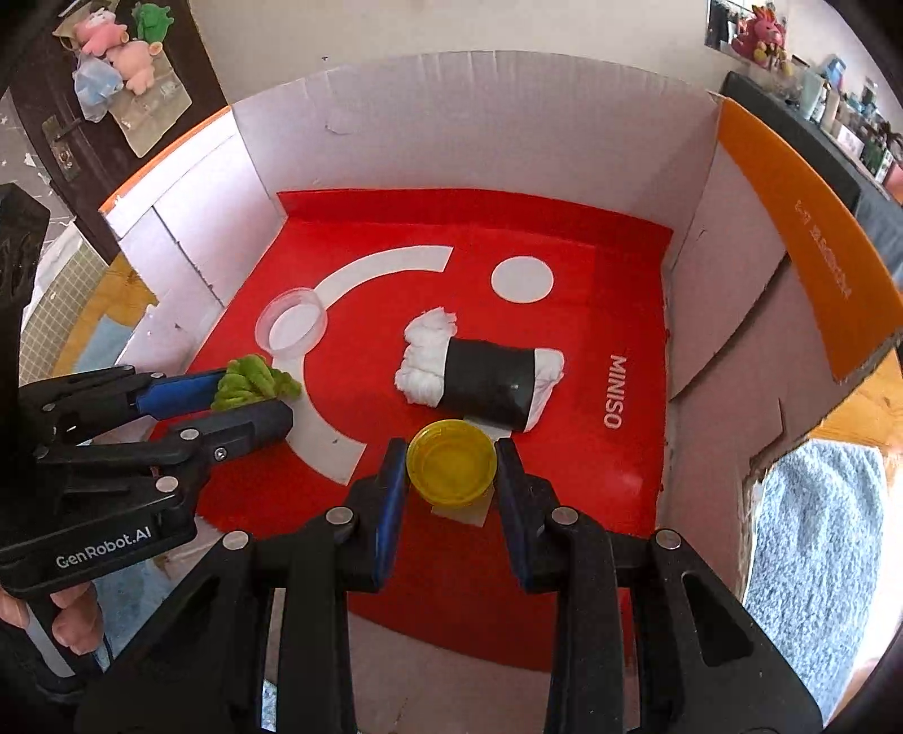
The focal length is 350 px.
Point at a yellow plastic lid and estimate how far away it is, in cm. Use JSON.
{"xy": [450, 457], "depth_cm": 12.0}
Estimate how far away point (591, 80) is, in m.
0.10
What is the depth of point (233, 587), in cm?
4.9
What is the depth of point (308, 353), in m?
0.17
